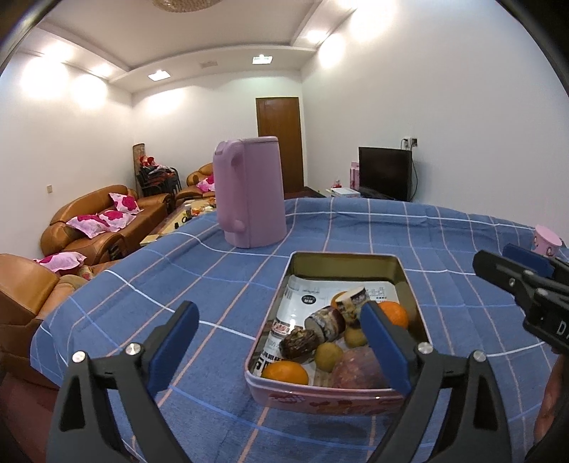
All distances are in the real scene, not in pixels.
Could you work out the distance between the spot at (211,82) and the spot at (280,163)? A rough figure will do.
440 centimetres

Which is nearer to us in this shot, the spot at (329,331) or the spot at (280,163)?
the spot at (329,331)

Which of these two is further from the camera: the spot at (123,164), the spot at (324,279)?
the spot at (123,164)

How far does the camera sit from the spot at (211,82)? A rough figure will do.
331 centimetres

